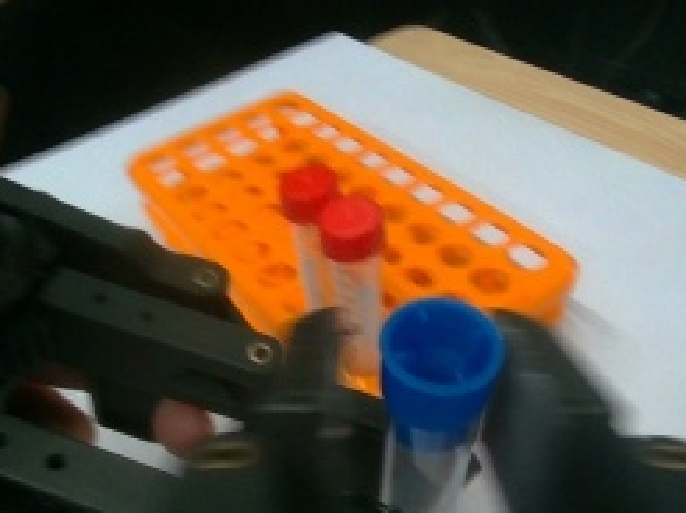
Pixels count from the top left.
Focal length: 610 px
From the look of it, the small red-capped tube seen at (x=310, y=182) is 7.7 inches from the camera.
From the look of it, the orange rack is 10.9 inches from the camera.
From the look of it, the red screw cap seen at (x=352, y=216) is 7.1 inches from the camera.
From the look of it, the blue-capped tube seen at (x=441, y=347) is 2.9 inches from the camera.
The red screw cap seen at (x=352, y=216) has a width of 0.7 inches.
Straight-line distance, the small red-capped tube seen at (x=310, y=182) to the blue-capped tube seen at (x=441, y=347): 5.3 inches.
